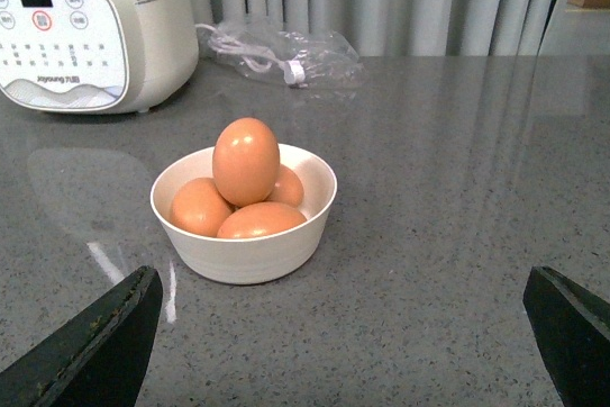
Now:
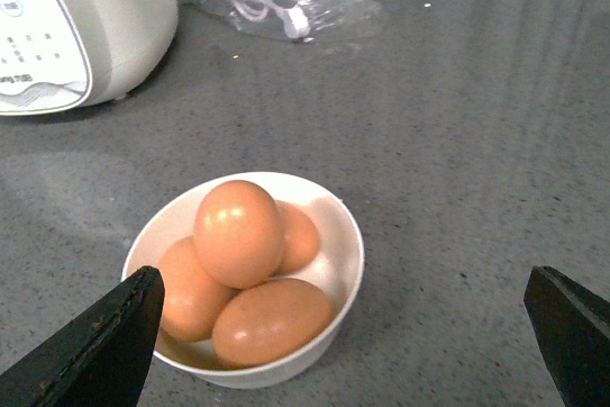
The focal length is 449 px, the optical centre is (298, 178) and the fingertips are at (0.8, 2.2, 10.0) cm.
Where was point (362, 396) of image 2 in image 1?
[329, 295]
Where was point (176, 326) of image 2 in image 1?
[188, 229]
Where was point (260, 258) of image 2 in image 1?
[259, 176]
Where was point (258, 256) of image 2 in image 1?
[259, 175]
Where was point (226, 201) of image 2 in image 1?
[240, 132]
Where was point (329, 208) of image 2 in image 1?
[313, 168]
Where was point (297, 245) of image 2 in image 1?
[285, 193]
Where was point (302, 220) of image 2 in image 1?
[291, 176]
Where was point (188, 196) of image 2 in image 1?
[203, 152]
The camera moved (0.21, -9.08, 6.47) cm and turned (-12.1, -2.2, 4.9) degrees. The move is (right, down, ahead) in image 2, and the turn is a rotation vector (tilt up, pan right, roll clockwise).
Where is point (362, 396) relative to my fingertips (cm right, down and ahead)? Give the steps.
In image 1: (329, 295)
Lens distortion: small
With the camera's turn undone = (329, 295) rotated by (12.1, 2.2, -4.9) degrees = (351, 194)
Shift in y = 194 - 396 = -202 px
Pixels from centre = 194 - 178 = 16 px
Depth = (focal length · move down - pixels from centre · move ahead) / shift = (449 · (-9.08) - 16 · 6.47) / (-202) = (-4076.92 - 103.52) / (-202) = -4180.44 / (-202) = 20.7 cm
Right of the camera = (x - centre x) · depth / focal length = (362 - 298) · 20.7 / 449 = 3.0 cm
Down from the camera = (y - centre y) · depth / focal length = (396 - 178) · 20.7 / 449 = 10.1 cm
From the fingertips = (right, down, depth) - fingertips = (3.0, 10.1, 20.7) - (0.8, 2.2, 10.0) = (2.2, 7.9, 10.7) cm
Between the fingers? no
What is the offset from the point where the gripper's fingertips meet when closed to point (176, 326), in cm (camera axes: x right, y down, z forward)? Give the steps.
In image 1: (188, 229)
Lens distortion: small
With the camera's turn undone = (188, 229) rotated by (12.1, 2.2, -4.9) degrees = (207, 142)
Shift in y = 142 - 326 = -184 px
Pixels from centre = 142 - 178 = -36 px
Depth = (focal length · move down - pixels from centre · move ahead) / shift = (449 · (-9.08) - (-36) · 6.47) / (-184) = (-4076.92 - (-232.92)) / (-184) = -3844 / (-184) = 20.9 cm
Right of the camera = (x - centre x) · depth / focal length = (176 - 298) · 20.9 / 449 = -5.7 cm
Down from the camera = (y - centre y) · depth / focal length = (326 - 178) · 20.9 / 449 = 6.9 cm
From the fingertips = (right, down, depth) - fingertips = (-5.7, 6.9, 20.9) - (0.8, 2.2, 10.0) = (-6.5, 4.7, 10.9) cm
Between the fingers? no
